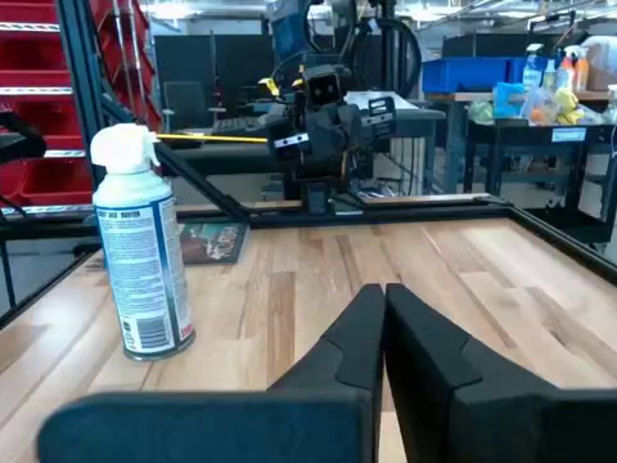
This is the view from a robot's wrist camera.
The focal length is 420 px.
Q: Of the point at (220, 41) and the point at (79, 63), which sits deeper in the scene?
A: point at (220, 41)
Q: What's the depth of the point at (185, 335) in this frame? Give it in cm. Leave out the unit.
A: 42.7
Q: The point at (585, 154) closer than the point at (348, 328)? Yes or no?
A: no
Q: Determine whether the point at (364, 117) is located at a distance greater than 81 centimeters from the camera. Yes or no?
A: no
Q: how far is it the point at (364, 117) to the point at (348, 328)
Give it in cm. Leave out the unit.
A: 55.8
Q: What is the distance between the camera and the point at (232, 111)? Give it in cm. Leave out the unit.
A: 458.6
